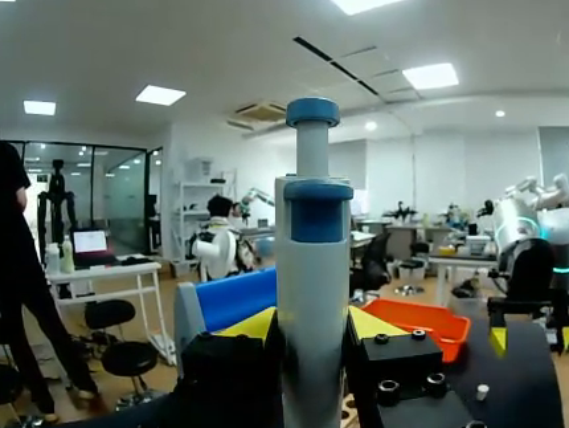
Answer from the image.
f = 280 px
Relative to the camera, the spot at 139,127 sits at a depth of 4.77 metres.
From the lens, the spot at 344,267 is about 0.08 metres away.
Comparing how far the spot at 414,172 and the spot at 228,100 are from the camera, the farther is the spot at 414,172.
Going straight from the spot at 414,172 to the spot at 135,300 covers 5.02 metres.
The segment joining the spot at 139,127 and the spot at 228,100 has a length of 2.25 metres.
